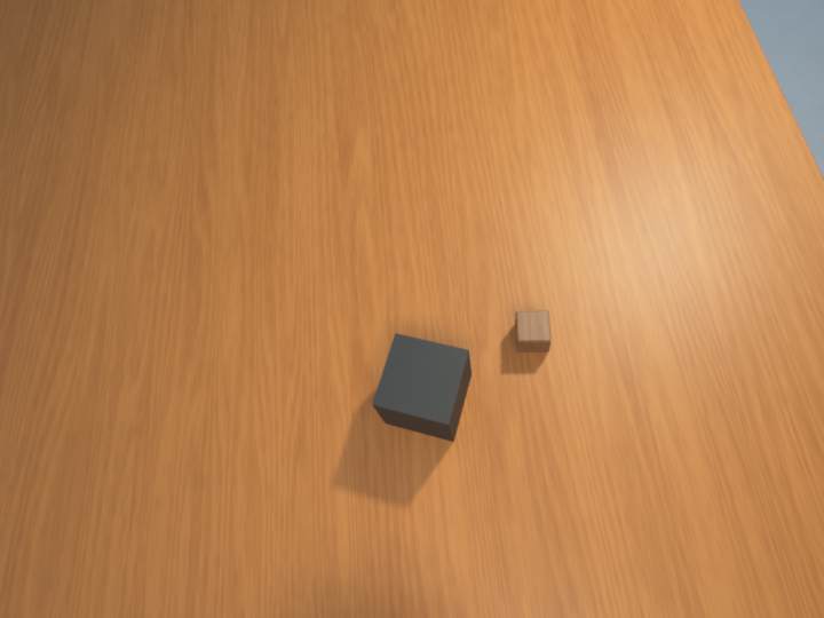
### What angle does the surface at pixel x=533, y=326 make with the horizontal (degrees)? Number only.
0

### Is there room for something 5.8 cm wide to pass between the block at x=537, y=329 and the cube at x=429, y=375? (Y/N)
N

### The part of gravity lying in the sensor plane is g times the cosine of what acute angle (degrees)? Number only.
64

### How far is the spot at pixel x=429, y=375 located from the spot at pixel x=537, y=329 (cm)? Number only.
6.7

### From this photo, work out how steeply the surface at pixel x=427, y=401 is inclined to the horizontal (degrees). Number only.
0

